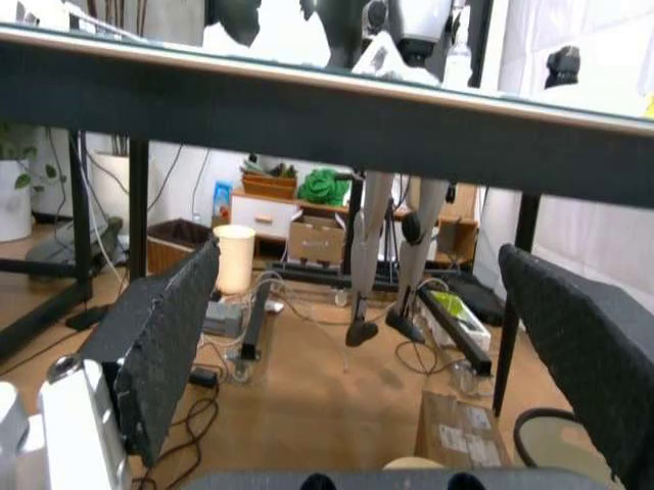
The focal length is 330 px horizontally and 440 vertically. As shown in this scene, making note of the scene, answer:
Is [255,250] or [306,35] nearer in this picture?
[306,35]

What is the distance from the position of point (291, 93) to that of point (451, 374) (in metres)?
1.579

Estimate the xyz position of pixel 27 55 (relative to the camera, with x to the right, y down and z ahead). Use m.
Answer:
(-0.198, -0.095, 0.217)

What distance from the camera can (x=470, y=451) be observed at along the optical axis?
0.844 metres

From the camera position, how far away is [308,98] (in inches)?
8.83

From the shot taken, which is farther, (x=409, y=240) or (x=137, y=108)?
(x=409, y=240)

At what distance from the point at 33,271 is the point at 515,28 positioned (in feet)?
9.728

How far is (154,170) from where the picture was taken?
2.485 metres

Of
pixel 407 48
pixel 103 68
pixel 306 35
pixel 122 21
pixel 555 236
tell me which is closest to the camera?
pixel 103 68

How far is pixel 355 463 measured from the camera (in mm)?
1059

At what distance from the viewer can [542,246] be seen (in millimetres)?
1790

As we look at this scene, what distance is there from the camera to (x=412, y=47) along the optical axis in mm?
1114

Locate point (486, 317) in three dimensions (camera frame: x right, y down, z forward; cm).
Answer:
(99.5, 32.6, 204.3)

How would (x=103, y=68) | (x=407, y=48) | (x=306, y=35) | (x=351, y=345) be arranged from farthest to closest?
(x=351, y=345) → (x=407, y=48) → (x=306, y=35) → (x=103, y=68)

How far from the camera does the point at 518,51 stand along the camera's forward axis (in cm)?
207.6

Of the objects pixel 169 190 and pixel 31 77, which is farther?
pixel 169 190

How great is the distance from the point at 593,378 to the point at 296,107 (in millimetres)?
193

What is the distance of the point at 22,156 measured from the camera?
2.244 meters

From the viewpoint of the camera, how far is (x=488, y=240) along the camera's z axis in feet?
7.814

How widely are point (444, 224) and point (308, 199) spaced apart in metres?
1.058

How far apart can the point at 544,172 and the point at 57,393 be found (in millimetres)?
284

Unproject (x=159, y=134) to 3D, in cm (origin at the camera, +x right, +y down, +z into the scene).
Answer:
(-11.9, -6.1, 23.7)

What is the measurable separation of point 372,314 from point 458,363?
60.2 cm
